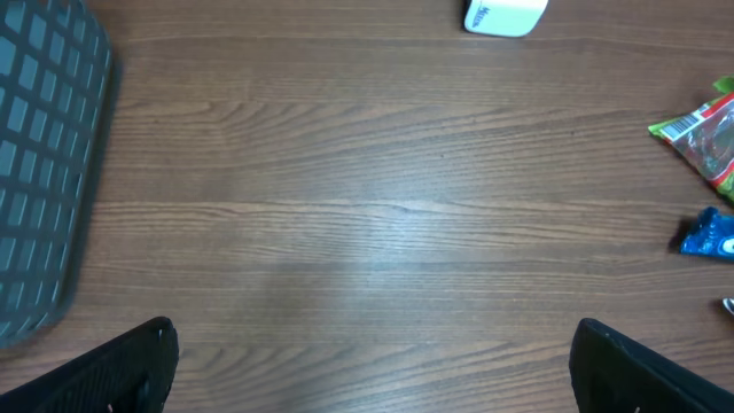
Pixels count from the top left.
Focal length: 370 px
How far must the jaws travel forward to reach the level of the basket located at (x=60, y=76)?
Approximately 28.0 cm.

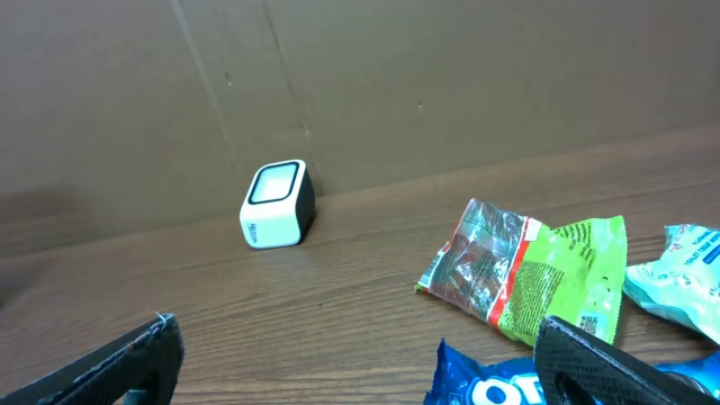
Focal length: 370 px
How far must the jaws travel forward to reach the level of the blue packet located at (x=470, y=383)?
Approximately 8.9 cm.

